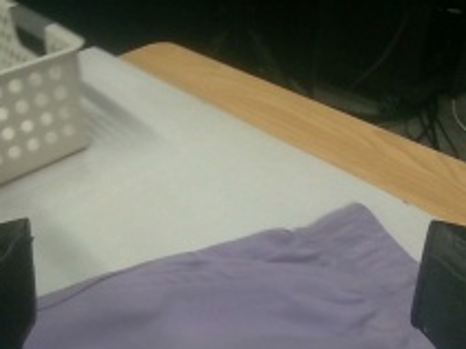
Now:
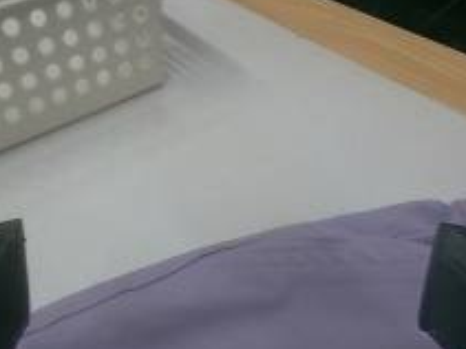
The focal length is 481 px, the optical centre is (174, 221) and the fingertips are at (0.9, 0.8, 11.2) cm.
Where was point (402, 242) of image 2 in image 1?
[255, 262]
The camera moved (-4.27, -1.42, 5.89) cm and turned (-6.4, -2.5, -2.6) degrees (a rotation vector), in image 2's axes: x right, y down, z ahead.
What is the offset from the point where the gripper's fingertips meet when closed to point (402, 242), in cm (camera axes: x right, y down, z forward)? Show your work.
Same point in image 1: (255, 262)
Lens distortion: small
Without the rotation = (255, 262) rotated by (6.4, 2.5, 2.6) degrees = (276, 212)
Parallax in x = 276 - 402 = -126 px
Pixels from centre = 276 - 174 = 102 px
Depth = (focal length * move right - pixels from centre * move ahead) / parallax = (481 * (-4.27) - 102 * 5.89) / (-126) = (-2053.87 - 600.78) / (-126) = -2654.65 / (-126) = 21.1 cm
Right of the camera = (x - centre x) * depth / focal length = (402 - 174) * 21.1 / 481 = 10.0 cm
Down from the camera = (y - centre y) * depth / focal length = (242 - 221) * 21.1 / 481 = 0.9 cm
From the fingertips = (right, down, depth) - fingertips = (10.0, 0.9, 21.1) - (0.9, 0.8, 11.2) = (9.1, 0.1, 9.9) cm
Between the fingers? no
